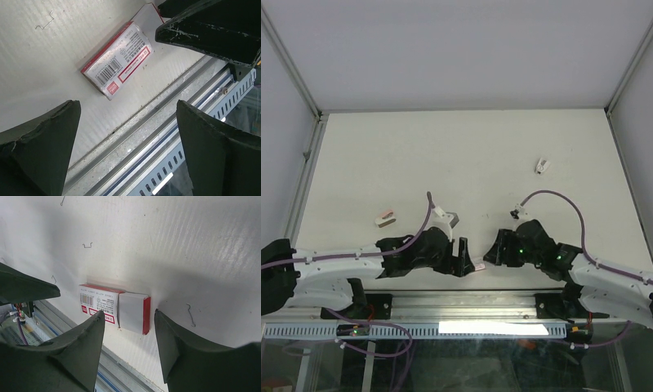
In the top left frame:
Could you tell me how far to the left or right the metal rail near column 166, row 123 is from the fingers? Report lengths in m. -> right: 0.052 m
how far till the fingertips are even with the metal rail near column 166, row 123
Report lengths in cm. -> 4.0 cm
